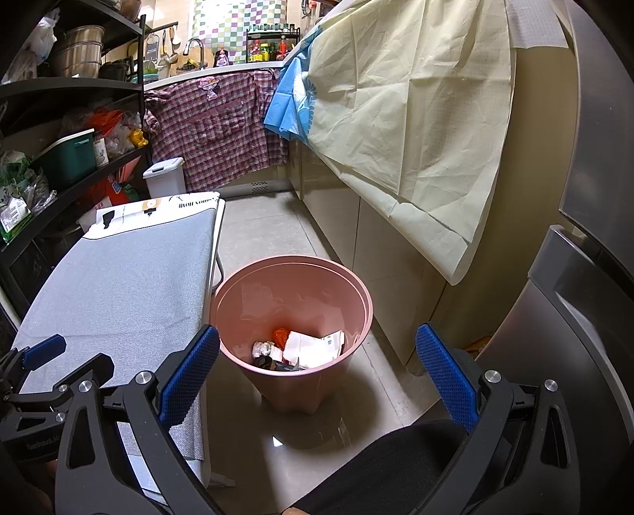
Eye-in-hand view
At what distance from the camera does the surface at (293, 376) appear in m? Digits only. 0.261
Please tell me the depth of the surface at (325, 171) as seen from the camera. Answer in m. Digits only. 0.737
the depth at the surface at (356, 231) in m? Digits only. 0.589
The surface at (212, 350) to the surface at (267, 234), how far in m? Digits only. 1.009
Depth to the surface at (279, 419), please. Answer in m. Digits only. 0.450
Is the surface at (267, 234) in excess of 2.2 m from the lens? Return a boolean. False
depth of the surface at (306, 384)
Answer in m. Digits only. 0.295
i need the depth for the surface at (212, 350)
Answer in m. Digits only. 0.100
